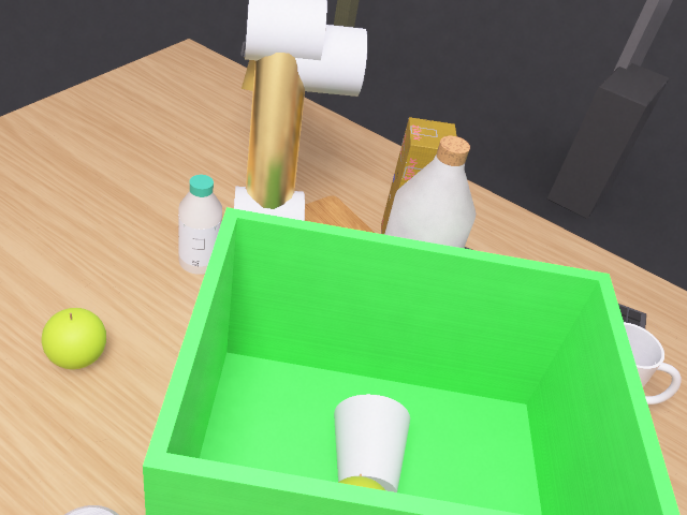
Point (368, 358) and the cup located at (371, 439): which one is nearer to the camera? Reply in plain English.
That would be the cup located at (371, 439).
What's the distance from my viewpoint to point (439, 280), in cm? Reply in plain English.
Its depth is about 74.1 cm.
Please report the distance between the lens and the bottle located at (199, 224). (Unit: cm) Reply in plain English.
That's 88.2 cm.
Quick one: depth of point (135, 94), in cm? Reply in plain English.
The camera is 124.2 cm from point (135, 94).
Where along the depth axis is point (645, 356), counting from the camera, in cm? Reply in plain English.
It's roughly 85.9 cm from the lens.
